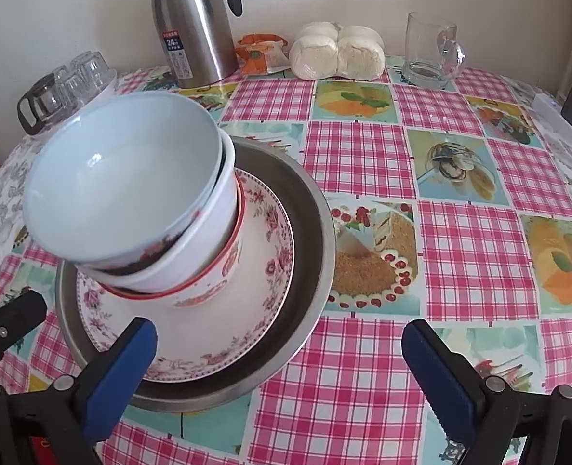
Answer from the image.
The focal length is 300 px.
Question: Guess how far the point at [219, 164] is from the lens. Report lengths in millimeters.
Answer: Approximately 136mm.

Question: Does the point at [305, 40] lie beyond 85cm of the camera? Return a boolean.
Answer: False

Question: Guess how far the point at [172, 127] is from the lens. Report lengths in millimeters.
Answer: Approximately 157mm.

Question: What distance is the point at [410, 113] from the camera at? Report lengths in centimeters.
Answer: Approximately 35.5cm.

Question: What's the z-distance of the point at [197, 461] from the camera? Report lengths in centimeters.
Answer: Approximately 16.3cm.

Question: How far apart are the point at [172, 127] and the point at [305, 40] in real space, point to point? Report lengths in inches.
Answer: Approximately 13.0in.

